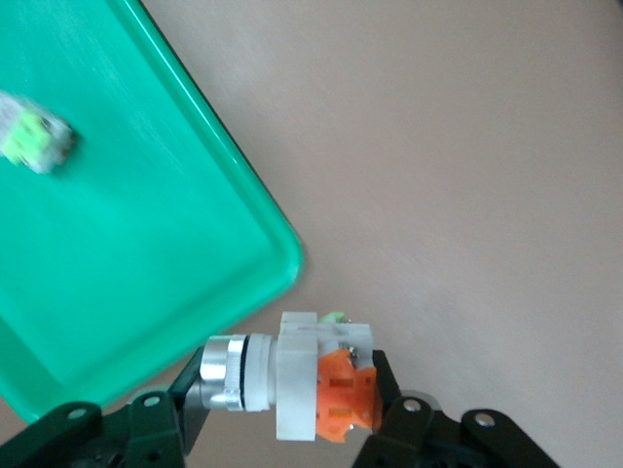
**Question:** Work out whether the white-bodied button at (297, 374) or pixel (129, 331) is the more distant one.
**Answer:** pixel (129, 331)

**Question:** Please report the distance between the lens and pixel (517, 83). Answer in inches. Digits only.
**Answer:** 11.0

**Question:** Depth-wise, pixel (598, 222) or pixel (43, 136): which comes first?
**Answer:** pixel (43, 136)

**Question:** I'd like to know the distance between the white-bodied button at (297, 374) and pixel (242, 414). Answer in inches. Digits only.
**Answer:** 9.2

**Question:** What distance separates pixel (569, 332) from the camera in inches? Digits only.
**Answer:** 12.5

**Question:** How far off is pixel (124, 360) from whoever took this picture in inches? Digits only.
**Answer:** 11.7

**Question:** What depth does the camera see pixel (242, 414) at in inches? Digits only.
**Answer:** 12.6

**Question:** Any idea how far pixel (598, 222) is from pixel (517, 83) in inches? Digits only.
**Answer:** 5.1

